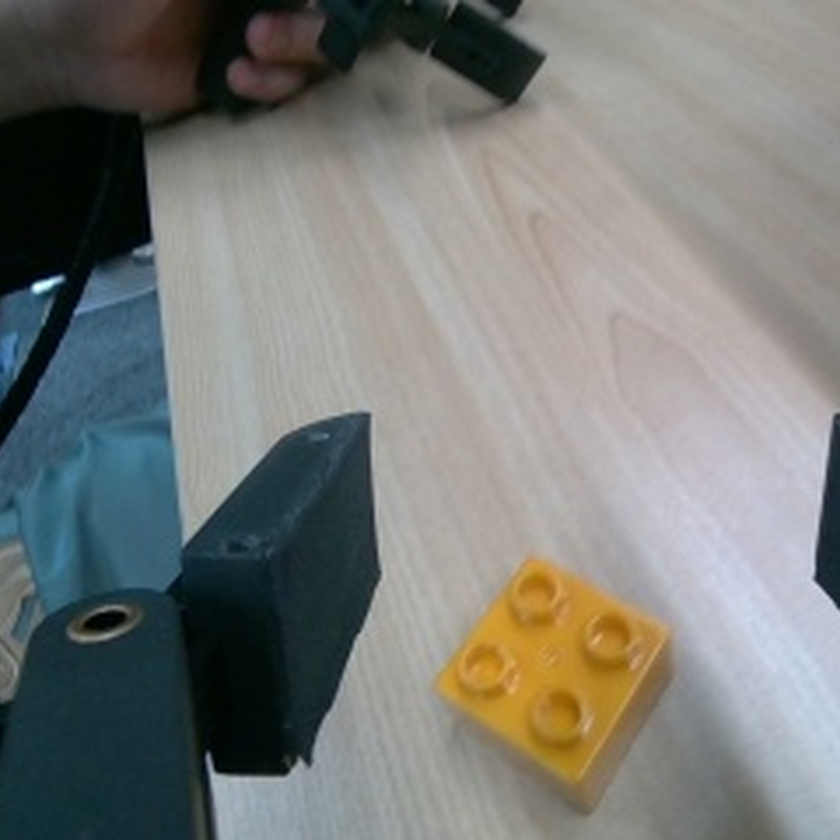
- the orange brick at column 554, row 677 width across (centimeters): 3.4
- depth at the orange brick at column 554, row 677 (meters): 0.133
